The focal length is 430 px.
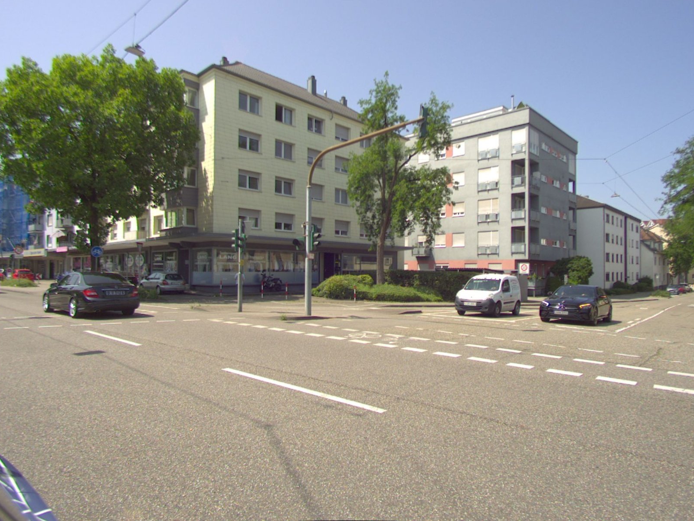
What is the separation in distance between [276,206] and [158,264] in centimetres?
1126

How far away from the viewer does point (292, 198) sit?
117ft

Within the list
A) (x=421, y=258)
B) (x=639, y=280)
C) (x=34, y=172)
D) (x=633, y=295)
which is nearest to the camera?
(x=34, y=172)

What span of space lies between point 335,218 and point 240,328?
26.5 meters

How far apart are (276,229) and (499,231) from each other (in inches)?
1026

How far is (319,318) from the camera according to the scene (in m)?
17.7

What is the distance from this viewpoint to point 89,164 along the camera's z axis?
2569 cm

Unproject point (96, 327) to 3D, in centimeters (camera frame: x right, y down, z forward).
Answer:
(-751, 195, 1305)

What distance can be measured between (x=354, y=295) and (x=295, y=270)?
37.1 ft

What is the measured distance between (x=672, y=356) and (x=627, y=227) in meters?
74.0

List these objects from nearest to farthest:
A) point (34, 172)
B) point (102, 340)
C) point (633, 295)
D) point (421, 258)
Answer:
point (102, 340)
point (34, 172)
point (421, 258)
point (633, 295)

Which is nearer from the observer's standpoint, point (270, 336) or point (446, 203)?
point (270, 336)

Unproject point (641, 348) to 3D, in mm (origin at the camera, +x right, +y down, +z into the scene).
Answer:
(7284, 2112, 10648)

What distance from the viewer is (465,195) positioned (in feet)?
172

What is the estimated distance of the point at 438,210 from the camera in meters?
28.8

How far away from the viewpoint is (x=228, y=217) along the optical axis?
3101cm

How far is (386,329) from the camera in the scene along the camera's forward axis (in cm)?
1342

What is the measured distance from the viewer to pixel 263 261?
118ft

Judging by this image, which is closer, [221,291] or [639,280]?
[221,291]

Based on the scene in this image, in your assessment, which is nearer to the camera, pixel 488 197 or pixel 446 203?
pixel 446 203

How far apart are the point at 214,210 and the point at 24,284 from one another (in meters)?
27.7

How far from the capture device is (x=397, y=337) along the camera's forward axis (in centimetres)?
1144

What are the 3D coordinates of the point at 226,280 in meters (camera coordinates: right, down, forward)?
(-8.56, 1.35, 30.74)
